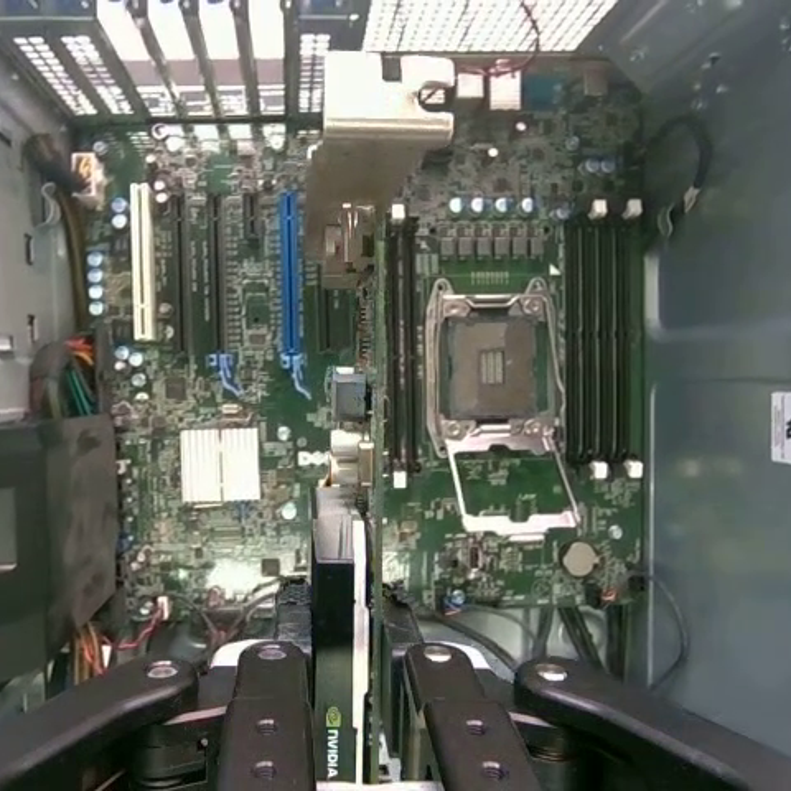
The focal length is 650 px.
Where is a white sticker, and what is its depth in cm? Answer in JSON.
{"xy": [785, 425], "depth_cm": 27.3}
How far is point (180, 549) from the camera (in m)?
0.38
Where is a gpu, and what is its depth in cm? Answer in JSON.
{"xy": [341, 651], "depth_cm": 12.8}
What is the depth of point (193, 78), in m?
0.32
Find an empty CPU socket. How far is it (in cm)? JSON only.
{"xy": [495, 378], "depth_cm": 37.6}
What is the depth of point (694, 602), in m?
0.34
